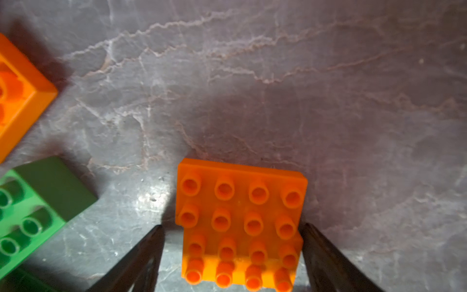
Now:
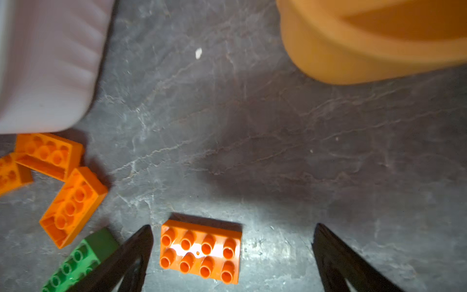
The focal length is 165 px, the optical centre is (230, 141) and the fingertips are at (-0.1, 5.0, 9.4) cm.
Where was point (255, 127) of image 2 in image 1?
[348, 6]
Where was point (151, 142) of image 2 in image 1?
[148, 6]
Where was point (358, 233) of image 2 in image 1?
[439, 179]
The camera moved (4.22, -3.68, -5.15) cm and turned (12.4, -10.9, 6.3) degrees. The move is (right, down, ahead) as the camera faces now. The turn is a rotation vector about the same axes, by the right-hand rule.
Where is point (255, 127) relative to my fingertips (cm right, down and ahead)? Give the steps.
In image 1: (348, 6)
Lens distortion: small
With the camera's turn undone = (348, 6) rotated by (-12.4, 10.9, -6.3) degrees = (364, 30)
Disparity in x = 364 - 255 = 109 px
Pixels from centre = 364 - 230 = 134 px
Depth = (focal length · move right - pixels from centre · move ahead) / disparity = (165 · 4.22 - 134 · (-5.15)) / 109 = (696.3 - (-690.1)) / 109 = 1386.4 / 109 = 12.7 cm
Right of the camera = (x - centre x) · depth / focal length = (255 - 230) · 12.7 / 165 = 1.9 cm
Down from the camera = (y - centre y) · depth / focal length = (127 - 141) · 12.7 / 165 = -1.1 cm
From the fingertips = (right, down, depth) - fingertips = (1.9, -1.1, 12.7) - (-0.1, 5.0, 9.4) = (2.0, -6.1, 3.3) cm
Is that point where the fingertips would close? no
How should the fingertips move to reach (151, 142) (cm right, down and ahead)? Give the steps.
In image 1: (148, 6)
Lens distortion: small
With the camera's turn undone = (148, 6) rotated by (-12.4, 10.9, -6.3) degrees = (182, 70)
Disparity in y = 70 - 142 = -72 px
Pixels from centre = 70 - 141 = -71 px
Depth = (focal length · move down - pixels from centre · move ahead) / disparity = (165 · (-3.68) - (-71) · (-5.15)) / (-72) = (-607.2 - 365.65) / (-72) = -972.85 / (-72) = 13.5 cm
Right of the camera = (x - centre x) · depth / focal length = (151 - 230) · 13.5 / 165 = -6.5 cm
Down from the camera = (y - centre y) · depth / focal length = (142 - 141) · 13.5 / 165 = 0.1 cm
From the fingertips = (right, down, depth) - fingertips = (-6.5, 0.1, 13.5) - (-0.1, 5.0, 9.4) = (-6.4, -4.9, 4.1) cm
Is that point where the fingertips would close? no
